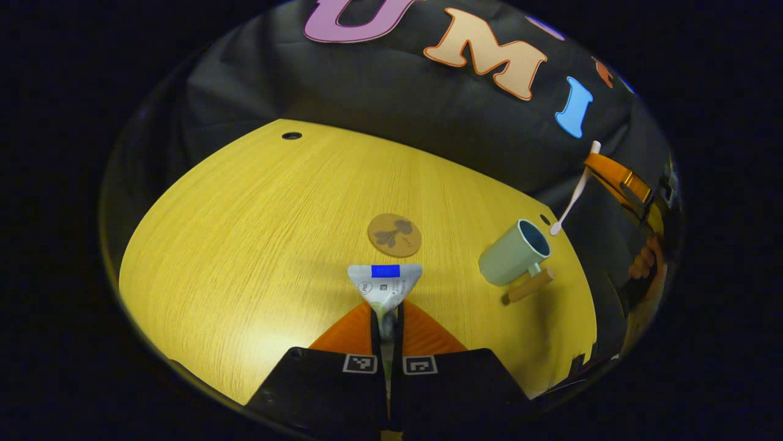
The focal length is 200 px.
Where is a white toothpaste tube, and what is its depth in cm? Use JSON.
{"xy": [384, 282], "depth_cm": 12.4}
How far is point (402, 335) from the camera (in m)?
0.092
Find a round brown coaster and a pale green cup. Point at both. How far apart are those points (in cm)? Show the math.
Round brown coaster: pixel (393, 231), depth ≈ 26.7 cm
Pale green cup: pixel (517, 252), depth ≈ 21.1 cm
Gap across the image ≈ 16.2 cm
Depth gap = 26.7 - 21.1 = 5.6 cm
Total distance = sqrt(gap across the image^2 + depth gap^2) = sqrt(16.2^2 + 5.6^2) = 17.1 cm
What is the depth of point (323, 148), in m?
0.381
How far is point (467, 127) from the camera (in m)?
0.446
